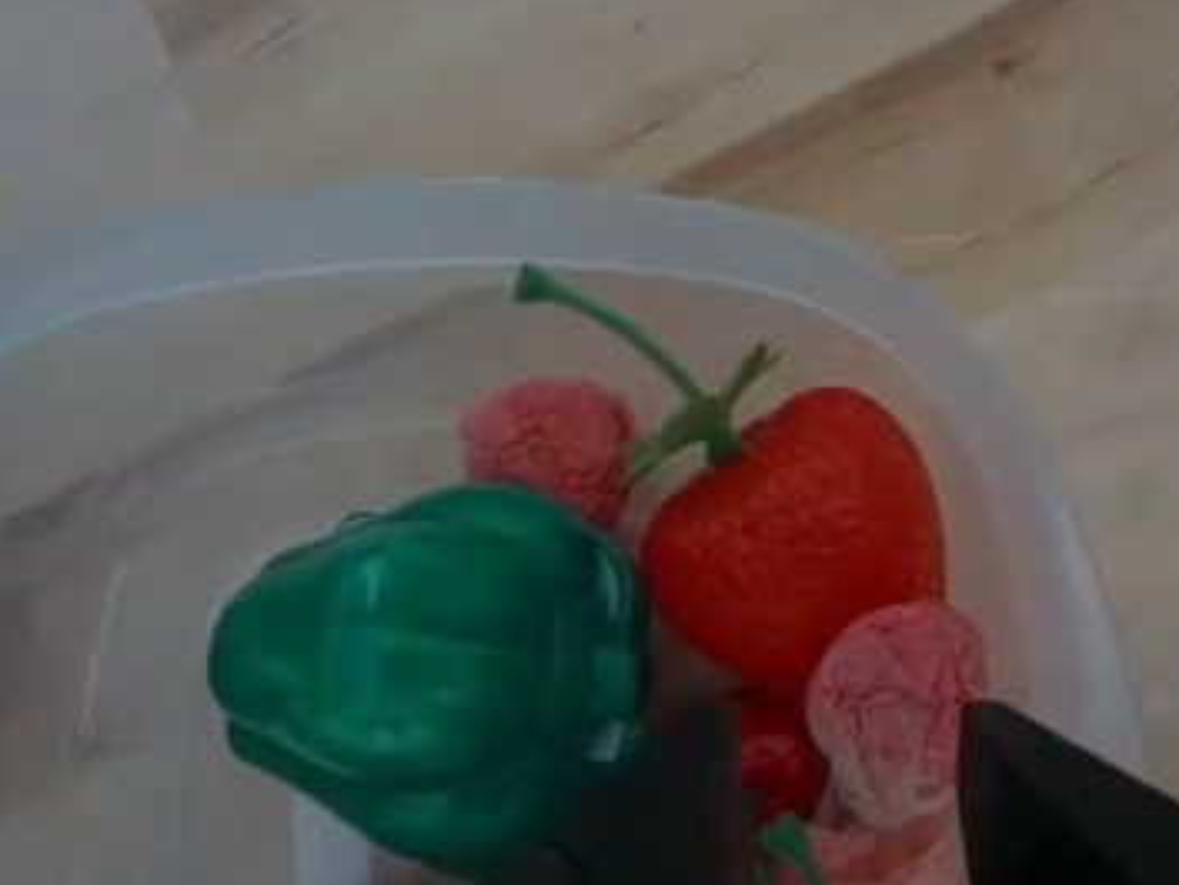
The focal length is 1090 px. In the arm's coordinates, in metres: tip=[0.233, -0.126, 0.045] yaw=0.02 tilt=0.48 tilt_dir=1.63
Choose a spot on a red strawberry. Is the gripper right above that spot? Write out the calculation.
Red strawberry: pixel (793, 532)
Going straight down, the gripper lands at: (840, 754)
Error right in the picture ≈ -0.005 m
Error up in the picture ≈ 0.025 m
Picture right, in the arm's axes = (cos(yaw), sin(yaw)) = (cos(0.02), sin(0.02)) = (1.000, 0.020)
Picture up, in the arm's axes = (-sin(yaw), cos(yaw)) = (-0.020, 1.000)
Move = error right · picture right + error up · picture up = -0.005 · (1.000, 0.020) + 0.025 · (-0.020, 1.000) = (-0.005, 0.025) m
New position = tip + move = (0.233, -0.126) + (-0.005, 0.025) = (0.228, -0.101) m
Distance to move = √((-0.005)² + 0.025²) = 0.025 m
Lined up (within 0.02 m)? 0.025 ≥ 0.02, so no
